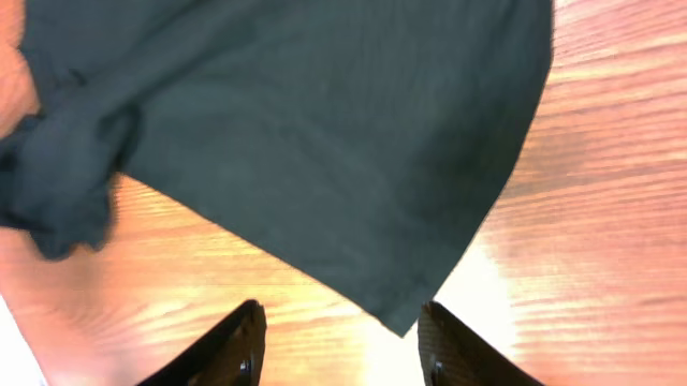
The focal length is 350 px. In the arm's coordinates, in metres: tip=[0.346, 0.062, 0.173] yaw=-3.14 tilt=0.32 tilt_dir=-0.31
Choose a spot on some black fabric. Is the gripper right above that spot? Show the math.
Black fabric: pixel (323, 117)
Spot straight below the gripper: (416, 163)
Error right in the picture ≈ -0.074 m
Error up in the picture ≈ 0.030 m
Picture right, in the arm's axes = (cos(yaw), sin(yaw)) = (cos(-3.14), sin(-3.14)) = (-1.000, -0.002)
Picture up, in the arm's axes = (-sin(yaw), cos(yaw)) = (0.002, -1.000)
Move = error right × picture right + error up × picture up = -0.074 × (-1.000, -0.002) + 0.030 × (0.002, -1.000) = (0.074, -0.030) m
Goal = tip + move = (0.346, 0.062) + (0.074, -0.030) = (0.420, 0.032) m
Length of the move = √(0.074² + (-0.030)²) = 0.080 m
Lined up (within 0.02 m)? 0.080 ≥ 0.02, so no
